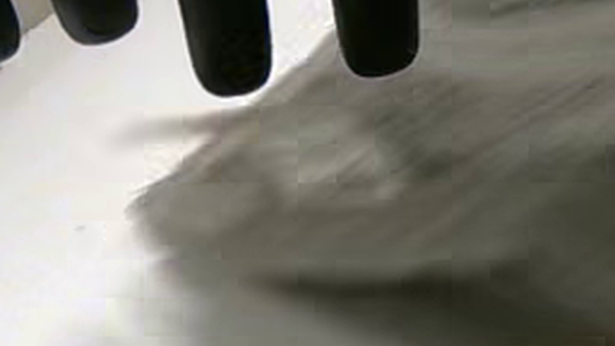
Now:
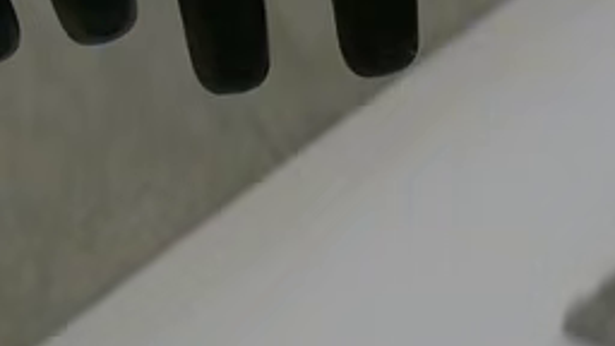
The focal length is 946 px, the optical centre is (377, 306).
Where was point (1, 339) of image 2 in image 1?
out of view
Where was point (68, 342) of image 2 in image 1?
out of view
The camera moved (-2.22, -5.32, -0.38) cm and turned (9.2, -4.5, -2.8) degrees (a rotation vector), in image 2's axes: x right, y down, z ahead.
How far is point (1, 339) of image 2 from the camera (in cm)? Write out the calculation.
In image 1: out of view, so can't triangulate
Depth ≈ 63.0 cm
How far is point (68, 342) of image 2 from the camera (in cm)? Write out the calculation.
In image 1: out of view, so can't triangulate
Depth ≈ 60.8 cm
